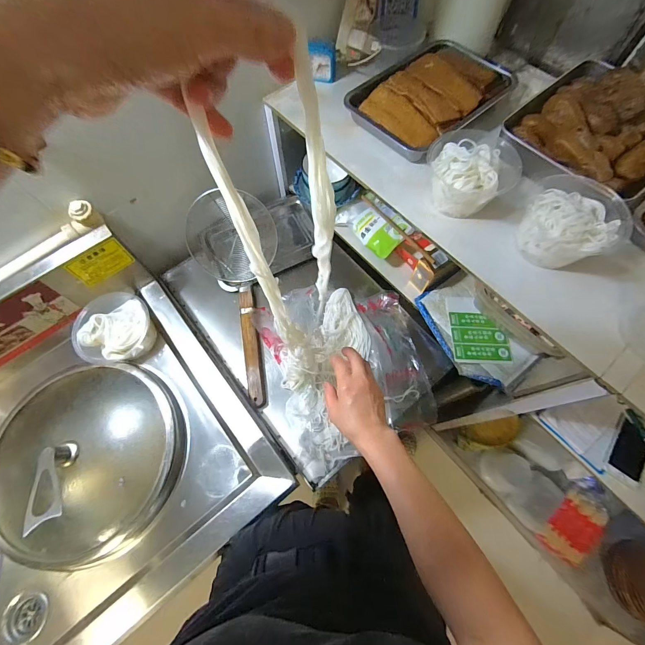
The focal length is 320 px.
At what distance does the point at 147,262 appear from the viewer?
768mm

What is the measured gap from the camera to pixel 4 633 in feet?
1.621

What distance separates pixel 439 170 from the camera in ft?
1.671

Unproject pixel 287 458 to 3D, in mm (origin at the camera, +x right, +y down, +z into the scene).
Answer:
(-72, 271, 639)

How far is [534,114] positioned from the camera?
587mm

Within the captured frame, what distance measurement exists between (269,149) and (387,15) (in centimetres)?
36.4

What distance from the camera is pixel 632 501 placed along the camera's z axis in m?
0.580

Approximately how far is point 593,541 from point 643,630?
20.5 cm

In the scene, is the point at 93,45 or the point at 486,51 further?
the point at 486,51

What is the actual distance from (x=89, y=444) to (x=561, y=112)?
984 millimetres

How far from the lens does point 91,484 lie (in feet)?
1.732

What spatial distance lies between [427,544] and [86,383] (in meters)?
0.617

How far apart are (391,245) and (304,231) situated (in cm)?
24.3

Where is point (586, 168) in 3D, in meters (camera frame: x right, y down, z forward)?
(0.421, -0.246, 0.508)

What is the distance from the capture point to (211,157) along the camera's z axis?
0.634 ft

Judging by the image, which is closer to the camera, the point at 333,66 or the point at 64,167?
the point at 64,167

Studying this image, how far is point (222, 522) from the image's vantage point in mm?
526

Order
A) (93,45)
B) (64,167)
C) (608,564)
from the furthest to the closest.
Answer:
(608,564) > (64,167) > (93,45)

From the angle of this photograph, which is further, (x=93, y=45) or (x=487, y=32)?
(x=487, y=32)

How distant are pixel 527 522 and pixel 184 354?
3.754ft

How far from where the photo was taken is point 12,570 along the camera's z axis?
0.534m

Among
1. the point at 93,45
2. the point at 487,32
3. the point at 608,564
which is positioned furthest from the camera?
the point at 608,564

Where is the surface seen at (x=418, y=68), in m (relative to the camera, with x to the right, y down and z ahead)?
(0.181, -0.483, 0.600)
